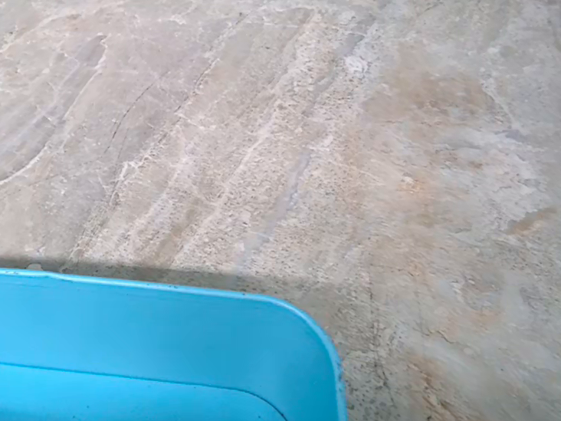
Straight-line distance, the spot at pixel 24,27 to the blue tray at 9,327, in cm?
approx. 24.3 cm

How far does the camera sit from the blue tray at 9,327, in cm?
approx. 15.1 cm

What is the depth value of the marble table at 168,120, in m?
approx. 0.281 m

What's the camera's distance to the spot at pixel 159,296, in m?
approx. 0.142 m

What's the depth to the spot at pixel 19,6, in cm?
approx. 33.8 cm

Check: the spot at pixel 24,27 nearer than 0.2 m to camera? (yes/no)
no

